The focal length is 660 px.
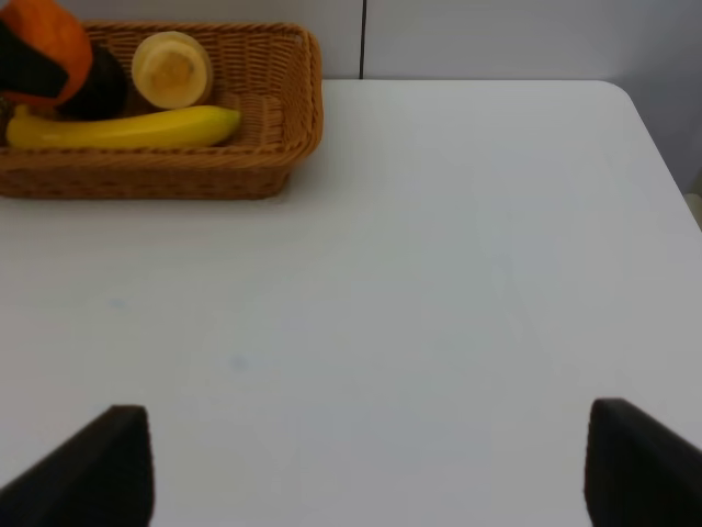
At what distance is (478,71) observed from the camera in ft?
2.130

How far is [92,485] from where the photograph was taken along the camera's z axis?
95 millimetres

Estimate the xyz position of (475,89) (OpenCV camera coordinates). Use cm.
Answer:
(12.5, -17.7, 65.6)

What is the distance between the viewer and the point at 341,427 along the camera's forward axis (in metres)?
0.411

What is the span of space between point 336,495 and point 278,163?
23.9cm

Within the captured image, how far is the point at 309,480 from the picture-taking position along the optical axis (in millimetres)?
389

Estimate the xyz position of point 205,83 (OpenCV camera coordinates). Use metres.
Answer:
(-0.123, -0.158, 0.570)

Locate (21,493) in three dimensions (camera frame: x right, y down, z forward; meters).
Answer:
(-0.043, 0.029, 0.087)

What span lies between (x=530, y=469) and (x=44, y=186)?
16.08 inches

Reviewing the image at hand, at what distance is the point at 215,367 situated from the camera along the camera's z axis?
0.439 meters

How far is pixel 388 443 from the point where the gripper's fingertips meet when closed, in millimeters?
296

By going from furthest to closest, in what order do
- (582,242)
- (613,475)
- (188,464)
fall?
(582,242) > (188,464) > (613,475)

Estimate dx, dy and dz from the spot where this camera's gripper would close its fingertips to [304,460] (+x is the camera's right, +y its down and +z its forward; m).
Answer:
(-0.031, 0.084, 0.277)

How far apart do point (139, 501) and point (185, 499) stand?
0.946 feet

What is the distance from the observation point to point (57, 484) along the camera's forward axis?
0.292ft

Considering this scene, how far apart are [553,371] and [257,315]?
205 mm

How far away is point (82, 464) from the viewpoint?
0.308ft

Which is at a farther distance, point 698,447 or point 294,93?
point 294,93

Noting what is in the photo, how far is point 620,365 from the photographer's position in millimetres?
446

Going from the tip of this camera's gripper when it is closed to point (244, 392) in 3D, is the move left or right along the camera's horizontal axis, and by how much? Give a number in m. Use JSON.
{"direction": "left", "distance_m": 0.072}

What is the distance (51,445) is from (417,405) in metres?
0.224

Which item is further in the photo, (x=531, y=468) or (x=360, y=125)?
(x=360, y=125)

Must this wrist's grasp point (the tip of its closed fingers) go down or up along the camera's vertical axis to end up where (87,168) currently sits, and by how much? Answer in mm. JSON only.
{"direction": "up", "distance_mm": 103}

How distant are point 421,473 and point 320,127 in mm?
266

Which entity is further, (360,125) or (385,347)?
(360,125)

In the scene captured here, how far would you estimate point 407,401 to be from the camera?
42.4 centimetres

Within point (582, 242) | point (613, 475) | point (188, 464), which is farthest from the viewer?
point (582, 242)
